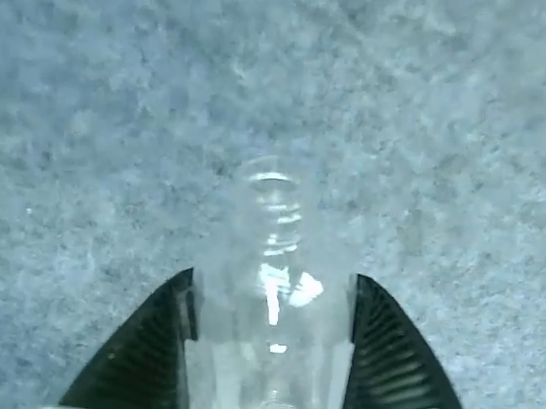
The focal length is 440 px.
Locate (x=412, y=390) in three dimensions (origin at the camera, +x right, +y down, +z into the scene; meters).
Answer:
(0.026, 0.035, 0.083)

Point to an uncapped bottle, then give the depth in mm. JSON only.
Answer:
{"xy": [274, 251], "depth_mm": 134}

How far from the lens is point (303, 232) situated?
13.3 centimetres

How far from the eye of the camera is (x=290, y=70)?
126 millimetres

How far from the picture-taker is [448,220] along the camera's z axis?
5.62 inches

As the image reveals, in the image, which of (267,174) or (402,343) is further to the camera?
(267,174)

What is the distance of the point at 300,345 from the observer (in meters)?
0.139

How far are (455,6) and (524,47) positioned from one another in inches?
0.95

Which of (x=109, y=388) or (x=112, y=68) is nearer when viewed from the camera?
(x=109, y=388)

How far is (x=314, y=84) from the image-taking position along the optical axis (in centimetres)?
12.8

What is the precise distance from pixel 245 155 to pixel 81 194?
2.03 inches

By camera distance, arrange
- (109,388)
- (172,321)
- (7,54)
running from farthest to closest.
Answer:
(7,54)
(172,321)
(109,388)

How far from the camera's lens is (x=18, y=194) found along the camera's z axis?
5.42 inches

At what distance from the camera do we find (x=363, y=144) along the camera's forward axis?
13.4 cm

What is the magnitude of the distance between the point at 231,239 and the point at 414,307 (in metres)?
0.070

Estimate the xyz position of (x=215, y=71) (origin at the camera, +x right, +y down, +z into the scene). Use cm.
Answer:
(-1.6, -3.8, 12.6)

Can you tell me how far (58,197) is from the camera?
0.138m

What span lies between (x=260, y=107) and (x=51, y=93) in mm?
59
